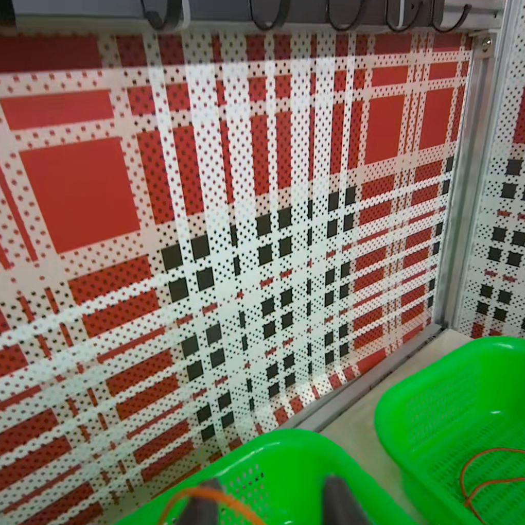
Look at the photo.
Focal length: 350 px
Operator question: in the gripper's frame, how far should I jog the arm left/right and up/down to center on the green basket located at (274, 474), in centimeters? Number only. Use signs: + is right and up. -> 0.7, -22.4
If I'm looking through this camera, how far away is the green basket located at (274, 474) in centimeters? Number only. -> 35.9
